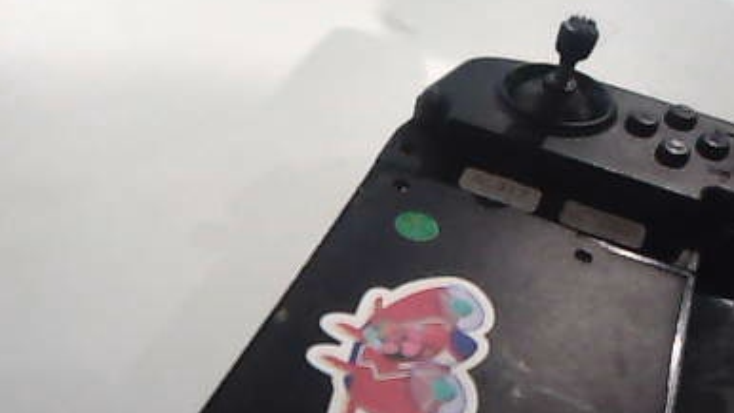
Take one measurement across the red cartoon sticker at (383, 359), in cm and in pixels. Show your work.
Physical size ≈ 3.5 cm
Endpoints: (307, 359), (483, 359)
Size in pixels = 483 − 307 = 176 px
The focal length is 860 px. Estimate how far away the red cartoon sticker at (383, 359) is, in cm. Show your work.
Distance from the camera = focal length × physical size ÷ size in pixels = 860 × 3.5 ÷ 176 = 17.1 cm
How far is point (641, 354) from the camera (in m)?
0.178
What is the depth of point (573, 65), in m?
0.217
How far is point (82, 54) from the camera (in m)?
0.251
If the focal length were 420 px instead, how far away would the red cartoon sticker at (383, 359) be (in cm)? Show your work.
Distance from the camera = focal length × physical size ÷ size in pixels = 420 × 3.5 ÷ 176 = 8.4 cm
